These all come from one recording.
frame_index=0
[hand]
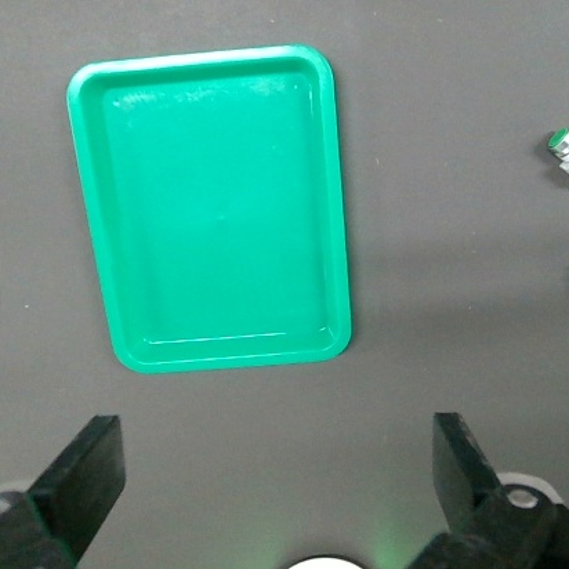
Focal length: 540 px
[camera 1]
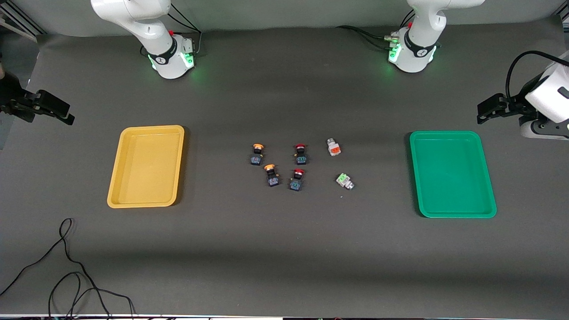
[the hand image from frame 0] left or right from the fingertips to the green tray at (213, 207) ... left
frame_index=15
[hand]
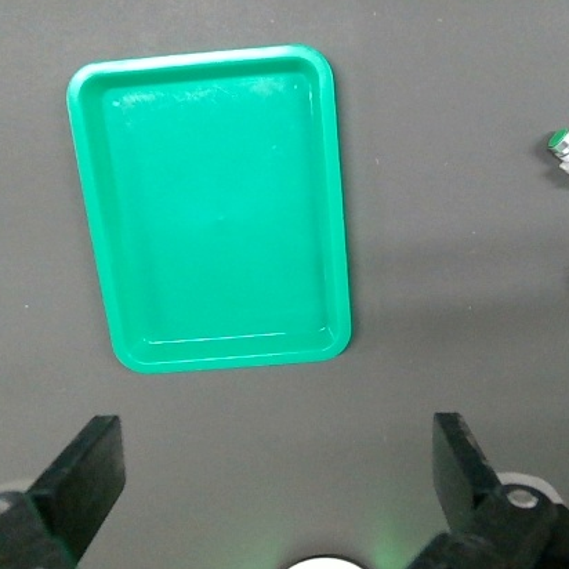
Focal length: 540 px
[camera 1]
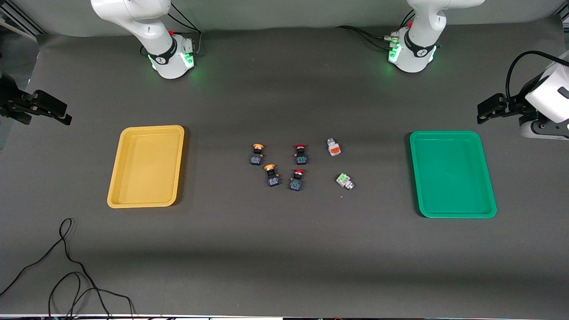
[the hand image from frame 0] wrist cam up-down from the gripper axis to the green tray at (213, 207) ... up 2.7 in
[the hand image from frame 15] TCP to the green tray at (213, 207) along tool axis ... 16.6 in
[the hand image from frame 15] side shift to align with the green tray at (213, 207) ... left 3.9 in
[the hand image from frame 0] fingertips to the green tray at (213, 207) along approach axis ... 16.6 in
